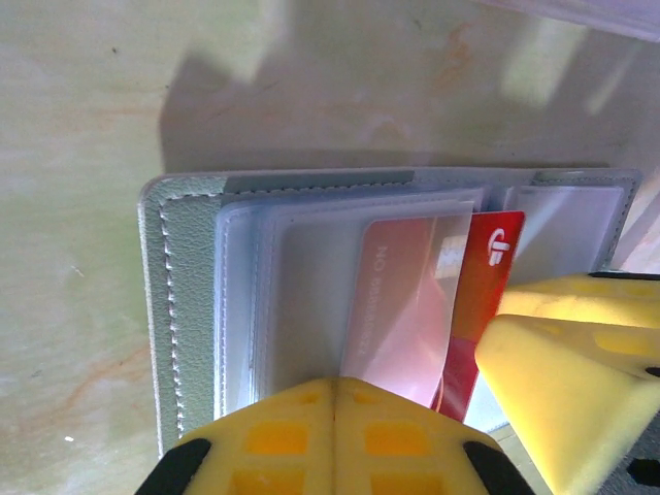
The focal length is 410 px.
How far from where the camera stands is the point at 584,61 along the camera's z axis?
0.112 meters

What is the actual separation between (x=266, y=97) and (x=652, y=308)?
11.2 centimetres

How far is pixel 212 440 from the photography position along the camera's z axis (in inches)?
2.55

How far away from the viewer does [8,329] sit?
6.6 centimetres

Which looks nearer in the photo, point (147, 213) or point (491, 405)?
point (147, 213)

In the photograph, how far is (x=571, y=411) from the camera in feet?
0.274

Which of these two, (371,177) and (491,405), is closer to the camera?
(371,177)

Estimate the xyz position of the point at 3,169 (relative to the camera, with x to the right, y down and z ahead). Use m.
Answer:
(-0.047, -0.011, 0.058)

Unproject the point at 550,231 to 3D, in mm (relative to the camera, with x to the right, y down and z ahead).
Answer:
(70, -5, 128)

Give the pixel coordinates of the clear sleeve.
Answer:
(299, 278)

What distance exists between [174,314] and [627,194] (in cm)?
15.6

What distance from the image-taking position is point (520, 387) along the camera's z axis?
0.313 ft

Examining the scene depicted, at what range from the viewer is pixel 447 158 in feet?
0.328

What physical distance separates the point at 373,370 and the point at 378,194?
43mm

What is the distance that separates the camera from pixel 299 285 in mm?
78

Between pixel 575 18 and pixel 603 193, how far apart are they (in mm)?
60

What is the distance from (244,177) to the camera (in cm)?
7.3

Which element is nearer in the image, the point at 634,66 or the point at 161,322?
the point at 161,322
